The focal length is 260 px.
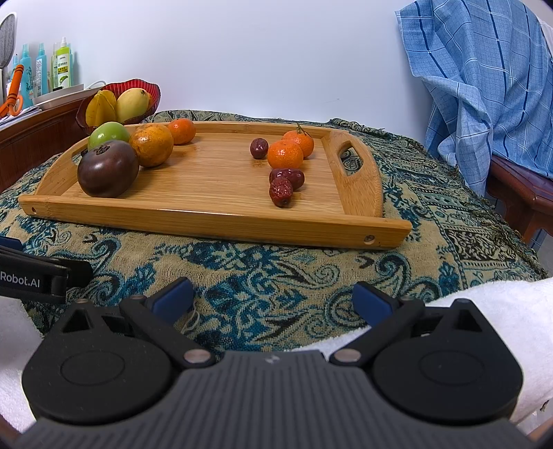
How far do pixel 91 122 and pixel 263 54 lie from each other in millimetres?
470

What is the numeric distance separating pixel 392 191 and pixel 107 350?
0.930 ft

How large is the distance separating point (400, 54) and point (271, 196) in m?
0.68

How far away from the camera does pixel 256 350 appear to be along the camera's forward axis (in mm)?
125

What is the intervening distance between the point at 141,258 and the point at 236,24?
2.236 ft

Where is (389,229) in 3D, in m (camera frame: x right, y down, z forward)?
(0.080, 0.006, 0.167)

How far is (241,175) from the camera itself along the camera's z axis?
254 millimetres

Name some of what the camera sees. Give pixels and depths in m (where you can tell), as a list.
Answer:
- blue checked cloth (484,76)
- wooden tray (221,221): 0.173 m
- small orange (182,130): 0.317 m
- green apple (108,133): 0.239 m
- red bowl (154,92): 0.521 m
- dark purple fruit (107,168): 0.189 m

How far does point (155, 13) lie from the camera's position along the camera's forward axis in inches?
20.40

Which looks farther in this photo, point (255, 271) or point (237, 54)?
point (237, 54)

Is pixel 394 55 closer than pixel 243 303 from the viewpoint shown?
No

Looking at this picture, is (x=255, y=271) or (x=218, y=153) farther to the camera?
(x=218, y=153)

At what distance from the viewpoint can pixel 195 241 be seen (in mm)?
183

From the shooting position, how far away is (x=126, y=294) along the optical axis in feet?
0.47

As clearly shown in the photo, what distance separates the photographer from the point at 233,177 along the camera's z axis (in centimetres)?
25.2

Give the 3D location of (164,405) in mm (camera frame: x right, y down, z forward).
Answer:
(-22, 37, 38)

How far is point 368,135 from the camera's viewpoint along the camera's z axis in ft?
1.74

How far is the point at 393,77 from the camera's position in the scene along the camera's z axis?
1.960 feet
